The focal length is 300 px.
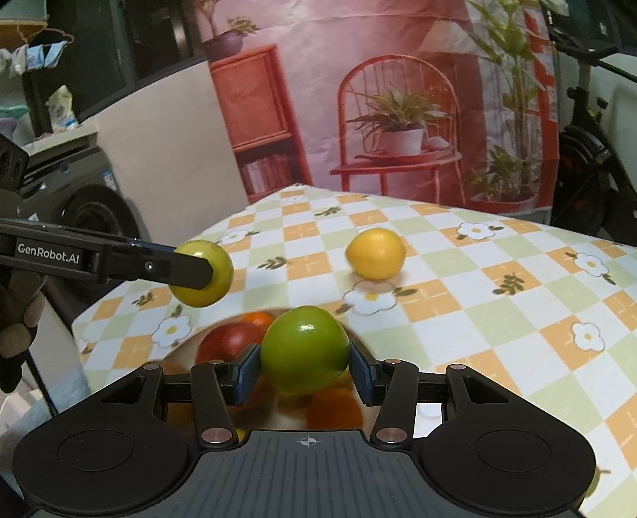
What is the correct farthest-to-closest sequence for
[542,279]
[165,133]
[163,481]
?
[165,133]
[542,279]
[163,481]

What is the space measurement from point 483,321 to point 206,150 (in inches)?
46.33

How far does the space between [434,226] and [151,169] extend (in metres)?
1.20

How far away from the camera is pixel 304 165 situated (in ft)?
2.85

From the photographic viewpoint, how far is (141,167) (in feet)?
3.65

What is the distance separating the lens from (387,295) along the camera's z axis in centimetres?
30.0

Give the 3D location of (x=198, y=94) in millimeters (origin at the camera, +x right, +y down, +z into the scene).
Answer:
(-428, -736, 967)

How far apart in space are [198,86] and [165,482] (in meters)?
1.28

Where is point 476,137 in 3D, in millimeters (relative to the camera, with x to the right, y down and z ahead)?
(585, -483, 809)

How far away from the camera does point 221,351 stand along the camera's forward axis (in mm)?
179

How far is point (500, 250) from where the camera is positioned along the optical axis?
31.8cm

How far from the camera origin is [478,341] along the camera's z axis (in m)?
0.22

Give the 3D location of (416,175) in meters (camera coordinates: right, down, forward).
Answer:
(0.366, -0.338, 0.892)

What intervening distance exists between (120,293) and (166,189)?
0.90 metres

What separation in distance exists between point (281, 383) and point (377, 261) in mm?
197

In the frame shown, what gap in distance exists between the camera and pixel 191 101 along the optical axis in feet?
3.21

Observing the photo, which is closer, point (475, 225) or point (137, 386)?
point (137, 386)

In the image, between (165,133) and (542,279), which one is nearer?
(542,279)

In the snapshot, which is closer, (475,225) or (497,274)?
(497,274)

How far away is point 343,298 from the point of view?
31.2 cm

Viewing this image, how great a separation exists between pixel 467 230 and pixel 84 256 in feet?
1.41

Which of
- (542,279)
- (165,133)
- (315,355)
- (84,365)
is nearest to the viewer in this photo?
(315,355)

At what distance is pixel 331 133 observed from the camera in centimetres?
81.9
